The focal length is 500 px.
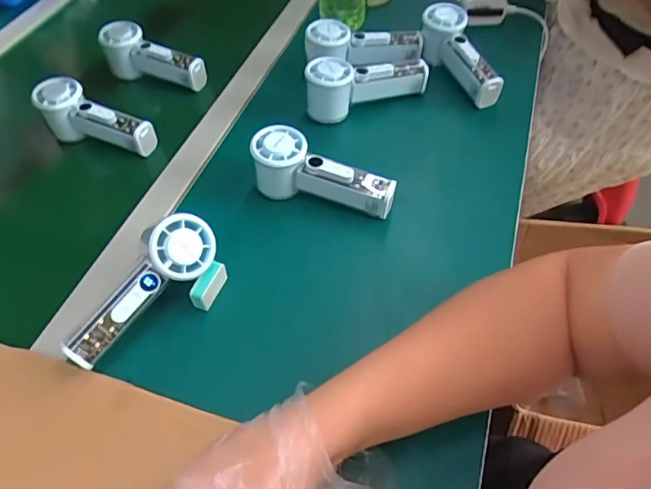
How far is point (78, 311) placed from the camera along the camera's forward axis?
56.3cm

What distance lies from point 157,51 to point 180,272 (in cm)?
36.7

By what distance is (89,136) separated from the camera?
0.604 m

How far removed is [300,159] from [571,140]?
586 mm

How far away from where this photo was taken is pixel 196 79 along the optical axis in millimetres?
649

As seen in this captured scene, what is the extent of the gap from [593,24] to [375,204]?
612mm

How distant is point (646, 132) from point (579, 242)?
205 millimetres

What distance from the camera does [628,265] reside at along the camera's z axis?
322 millimetres

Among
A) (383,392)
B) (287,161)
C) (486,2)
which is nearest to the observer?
(383,392)

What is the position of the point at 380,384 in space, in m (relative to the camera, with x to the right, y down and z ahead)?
(0.036, 0.092, 0.325)

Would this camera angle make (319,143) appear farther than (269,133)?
Yes

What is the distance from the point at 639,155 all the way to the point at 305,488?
0.833 m

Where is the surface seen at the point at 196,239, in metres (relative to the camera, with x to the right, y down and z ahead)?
(-0.112, -0.005, 0.429)

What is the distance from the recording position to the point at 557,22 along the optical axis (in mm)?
828

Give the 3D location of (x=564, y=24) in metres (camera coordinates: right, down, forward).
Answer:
(0.391, -0.360, 0.817)

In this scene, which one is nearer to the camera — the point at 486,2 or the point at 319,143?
the point at 319,143

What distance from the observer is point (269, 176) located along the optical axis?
0.499 meters

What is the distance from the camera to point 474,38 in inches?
28.19

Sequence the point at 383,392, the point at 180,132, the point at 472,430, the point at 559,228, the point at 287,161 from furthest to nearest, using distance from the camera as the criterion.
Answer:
1. the point at 559,228
2. the point at 180,132
3. the point at 287,161
4. the point at 472,430
5. the point at 383,392

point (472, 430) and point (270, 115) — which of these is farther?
point (270, 115)

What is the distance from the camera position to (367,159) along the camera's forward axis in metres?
0.676

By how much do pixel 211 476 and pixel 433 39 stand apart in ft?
1.820

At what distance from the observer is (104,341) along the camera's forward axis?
0.411 meters
